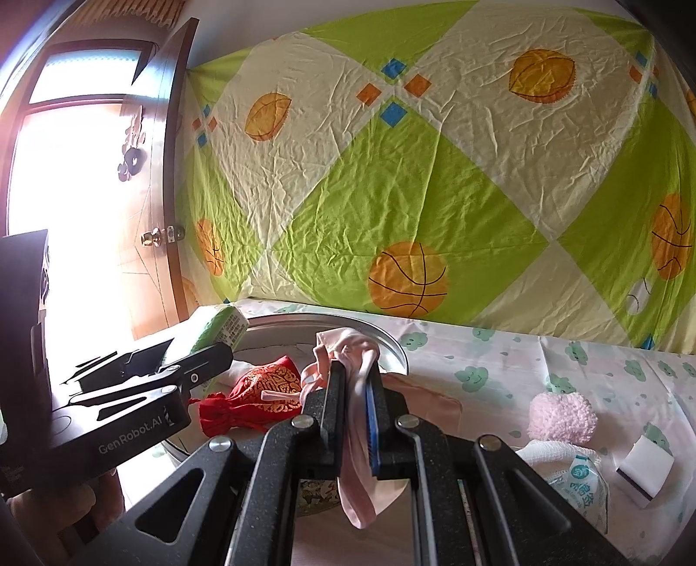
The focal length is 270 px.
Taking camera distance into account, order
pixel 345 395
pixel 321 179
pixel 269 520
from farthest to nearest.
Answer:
pixel 321 179
pixel 345 395
pixel 269 520

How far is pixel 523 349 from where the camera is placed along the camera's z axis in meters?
0.36

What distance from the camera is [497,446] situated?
0.06 meters

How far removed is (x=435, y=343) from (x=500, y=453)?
367mm

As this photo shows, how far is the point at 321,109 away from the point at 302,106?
0.05 m

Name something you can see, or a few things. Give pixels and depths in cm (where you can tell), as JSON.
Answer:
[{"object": "patterned sheet", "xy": [413, 173], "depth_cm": 39.1}, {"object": "white sponge block", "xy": [643, 466]}, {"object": "flat pink cloth", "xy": [426, 402], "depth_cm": 12.1}, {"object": "red embroidered pouch", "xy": [260, 387]}, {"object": "white wipes packet", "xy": [578, 474]}, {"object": "fluffy pink ball", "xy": [561, 413], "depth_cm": 16.8}]

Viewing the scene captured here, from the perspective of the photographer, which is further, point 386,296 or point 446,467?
point 386,296

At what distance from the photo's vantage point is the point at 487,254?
384mm

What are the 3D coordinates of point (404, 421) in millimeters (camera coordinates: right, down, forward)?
(17, 39, 78)

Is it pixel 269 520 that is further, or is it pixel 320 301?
pixel 320 301

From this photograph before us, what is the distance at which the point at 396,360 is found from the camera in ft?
0.83

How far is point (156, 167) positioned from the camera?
0.64m

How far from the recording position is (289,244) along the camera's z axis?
21.60 inches

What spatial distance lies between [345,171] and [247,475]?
47.3 centimetres

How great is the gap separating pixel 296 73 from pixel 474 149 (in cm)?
41.0

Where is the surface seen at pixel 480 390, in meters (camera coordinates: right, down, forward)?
(0.153, 0.108, 0.279)

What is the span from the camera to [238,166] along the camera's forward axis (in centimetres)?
55.3

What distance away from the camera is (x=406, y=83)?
339mm
